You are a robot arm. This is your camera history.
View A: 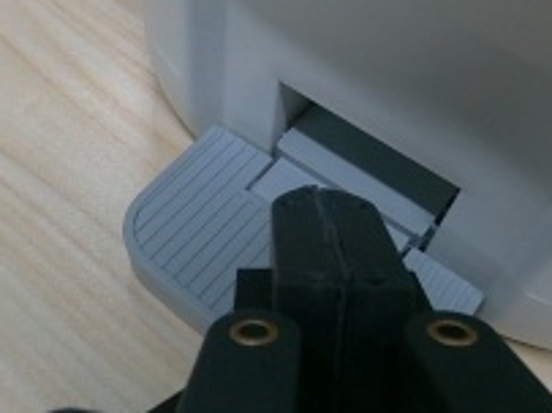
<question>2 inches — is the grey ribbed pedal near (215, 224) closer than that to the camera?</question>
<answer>No.</answer>
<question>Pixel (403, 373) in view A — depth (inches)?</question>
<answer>~2.8 inches.</answer>
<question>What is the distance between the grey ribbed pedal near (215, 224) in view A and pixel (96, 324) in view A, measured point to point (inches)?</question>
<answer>~1.2 inches.</answer>
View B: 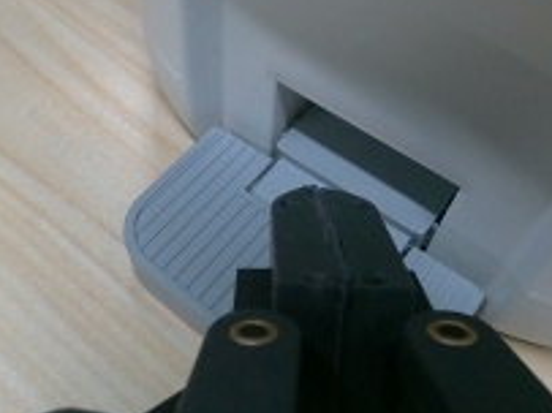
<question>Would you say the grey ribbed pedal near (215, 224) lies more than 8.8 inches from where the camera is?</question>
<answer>No.</answer>
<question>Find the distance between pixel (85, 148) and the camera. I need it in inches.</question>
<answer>~5.7 inches.</answer>
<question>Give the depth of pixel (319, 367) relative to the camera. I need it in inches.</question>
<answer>~3.0 inches.</answer>
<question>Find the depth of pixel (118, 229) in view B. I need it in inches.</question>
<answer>~5.2 inches.</answer>
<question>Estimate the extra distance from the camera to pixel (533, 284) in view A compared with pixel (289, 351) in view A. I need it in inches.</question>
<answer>~1.4 inches.</answer>
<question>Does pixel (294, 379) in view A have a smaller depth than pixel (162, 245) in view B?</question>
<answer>Yes.</answer>
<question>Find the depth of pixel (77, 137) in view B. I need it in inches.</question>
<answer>~5.8 inches.</answer>
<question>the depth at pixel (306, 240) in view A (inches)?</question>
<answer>~3.4 inches.</answer>
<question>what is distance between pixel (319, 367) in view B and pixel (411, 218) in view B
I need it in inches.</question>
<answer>~2.1 inches.</answer>
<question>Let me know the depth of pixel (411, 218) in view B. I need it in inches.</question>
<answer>~4.8 inches.</answer>
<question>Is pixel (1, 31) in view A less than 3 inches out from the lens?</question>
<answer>No.</answer>
